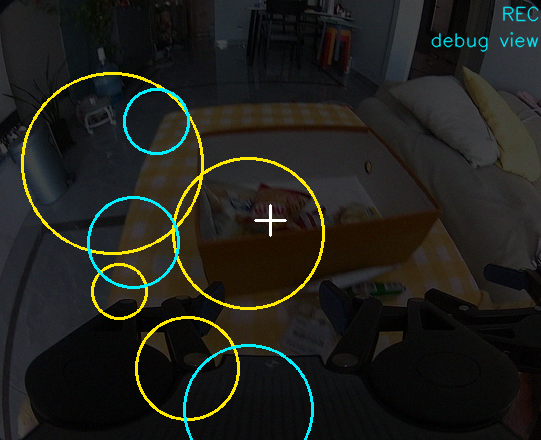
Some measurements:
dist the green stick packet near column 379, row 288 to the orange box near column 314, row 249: 118 mm
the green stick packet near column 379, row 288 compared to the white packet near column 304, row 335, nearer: The white packet
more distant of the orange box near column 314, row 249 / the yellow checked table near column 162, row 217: The yellow checked table
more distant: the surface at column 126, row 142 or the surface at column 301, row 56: The surface at column 301, row 56
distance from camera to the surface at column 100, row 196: 991 mm
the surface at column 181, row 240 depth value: 358 mm
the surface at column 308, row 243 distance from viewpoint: 248 mm
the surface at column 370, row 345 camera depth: 67 mm
